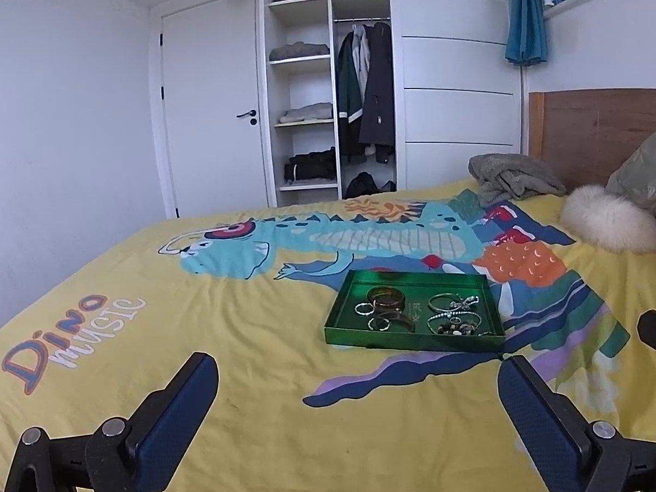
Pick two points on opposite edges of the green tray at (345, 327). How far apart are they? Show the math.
Real size ≈ 31.8 cm
Opposite edges: (332, 308), (498, 314)
Apparent size = √((498 − 332)² + (314 − 308)²) = 166 px
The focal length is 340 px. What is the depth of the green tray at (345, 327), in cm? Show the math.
Distance = focal length × real size / apparent size = 340 × 31.8 / 166 = 65.1 cm
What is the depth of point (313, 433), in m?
0.397
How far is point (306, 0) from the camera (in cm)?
151.2
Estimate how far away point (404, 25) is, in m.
1.501
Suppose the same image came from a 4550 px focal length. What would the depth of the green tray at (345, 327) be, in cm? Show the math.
Distance = focal length × real size / apparent size = 4550 × 31.8 / 166 = 871.6 cm
